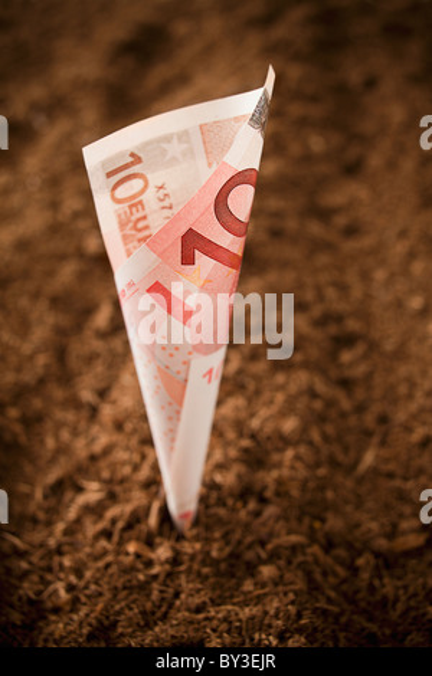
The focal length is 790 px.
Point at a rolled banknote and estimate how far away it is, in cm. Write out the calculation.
Pixel: (179, 262)
Endpoints: (174, 521), (183, 111)
Apparent span = √((183 - 174)² + (521 - 111)²) = 410 px
Physical span ≈ 11.3 cm
Depth = focal length · physical span / apparent span = 790 · 11.3 / 410 = 21.8 cm
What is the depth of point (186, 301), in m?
0.220
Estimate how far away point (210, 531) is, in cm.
30.2
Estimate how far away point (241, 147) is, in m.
0.205
